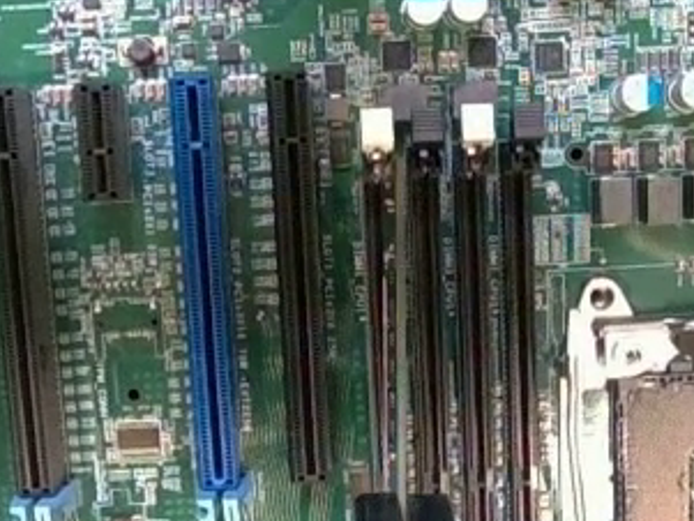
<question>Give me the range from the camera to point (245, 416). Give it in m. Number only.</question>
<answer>0.207</answer>
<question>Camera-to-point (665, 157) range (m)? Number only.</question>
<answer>0.204</answer>
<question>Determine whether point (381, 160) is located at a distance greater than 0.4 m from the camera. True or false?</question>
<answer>false</answer>
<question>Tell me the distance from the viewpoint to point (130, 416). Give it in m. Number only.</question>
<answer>0.207</answer>
